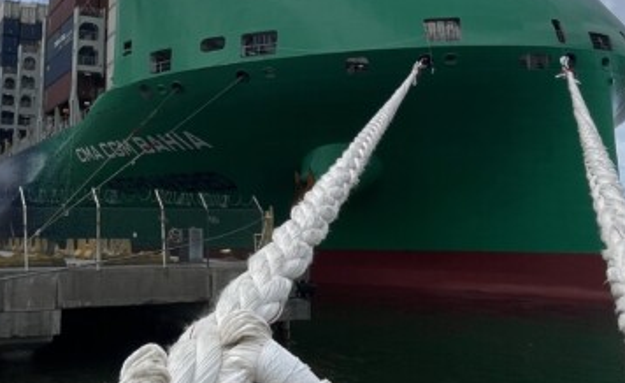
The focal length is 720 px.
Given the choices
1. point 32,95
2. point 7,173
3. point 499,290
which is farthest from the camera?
point 32,95

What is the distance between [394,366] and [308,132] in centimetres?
609

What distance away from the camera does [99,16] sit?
2549 centimetres

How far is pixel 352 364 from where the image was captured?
38.1ft

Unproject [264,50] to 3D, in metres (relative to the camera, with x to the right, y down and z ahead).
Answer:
(-1.04, -2.98, 14.88)

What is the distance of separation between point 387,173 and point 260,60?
4.13m

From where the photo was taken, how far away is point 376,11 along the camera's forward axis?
1453cm

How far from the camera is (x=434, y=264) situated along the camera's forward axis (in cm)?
1744

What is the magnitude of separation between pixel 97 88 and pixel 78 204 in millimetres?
9611

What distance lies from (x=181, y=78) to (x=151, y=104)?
132 centimetres

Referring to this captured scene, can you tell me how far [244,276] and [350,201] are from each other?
48.0 ft

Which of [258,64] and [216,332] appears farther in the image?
[258,64]

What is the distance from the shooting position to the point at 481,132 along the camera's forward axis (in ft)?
52.4

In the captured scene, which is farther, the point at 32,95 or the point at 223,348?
the point at 32,95

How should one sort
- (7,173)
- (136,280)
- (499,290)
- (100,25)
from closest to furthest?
(136,280) → (499,290) → (100,25) → (7,173)

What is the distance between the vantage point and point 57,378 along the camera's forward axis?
1047cm

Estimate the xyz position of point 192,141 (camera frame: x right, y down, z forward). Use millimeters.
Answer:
(-2867, -1192, 16655)

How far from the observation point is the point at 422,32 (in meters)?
14.4

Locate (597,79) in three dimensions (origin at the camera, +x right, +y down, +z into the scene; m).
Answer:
(5.72, -2.36, 15.73)

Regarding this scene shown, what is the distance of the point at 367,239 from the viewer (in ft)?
59.0

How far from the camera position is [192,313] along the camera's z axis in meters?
12.5

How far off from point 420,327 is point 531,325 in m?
2.11

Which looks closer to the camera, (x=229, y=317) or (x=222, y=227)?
(x=229, y=317)
